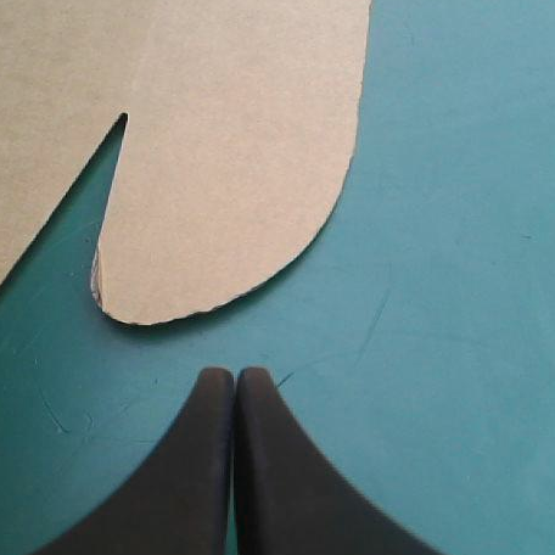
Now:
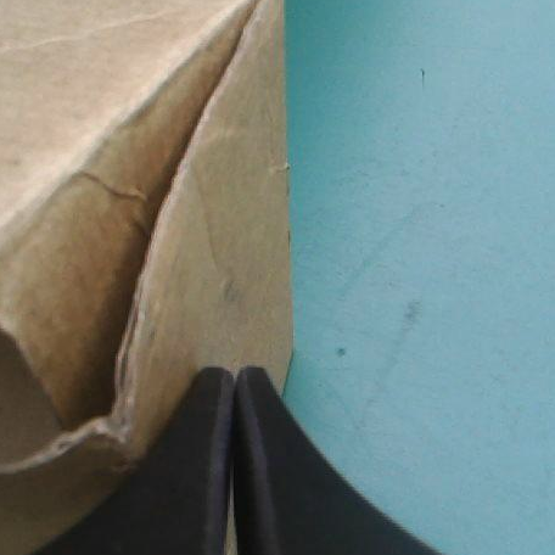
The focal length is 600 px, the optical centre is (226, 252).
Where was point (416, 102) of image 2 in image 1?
out of view
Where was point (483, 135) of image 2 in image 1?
out of view
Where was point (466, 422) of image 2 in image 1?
out of view
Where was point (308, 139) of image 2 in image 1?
out of view
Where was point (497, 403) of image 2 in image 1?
out of view
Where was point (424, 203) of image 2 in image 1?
out of view
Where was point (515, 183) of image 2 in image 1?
out of view
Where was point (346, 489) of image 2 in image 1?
on the gripper
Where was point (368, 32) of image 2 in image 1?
out of view
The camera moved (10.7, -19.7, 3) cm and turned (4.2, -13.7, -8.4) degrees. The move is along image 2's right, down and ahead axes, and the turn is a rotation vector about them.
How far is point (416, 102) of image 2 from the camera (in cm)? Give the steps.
Match in image 1: out of view, so can't triangulate
Estimated depth ≈ 32.6 cm
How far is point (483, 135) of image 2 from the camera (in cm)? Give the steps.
Match in image 1: out of view, so can't triangulate
Estimated depth ≈ 31.1 cm
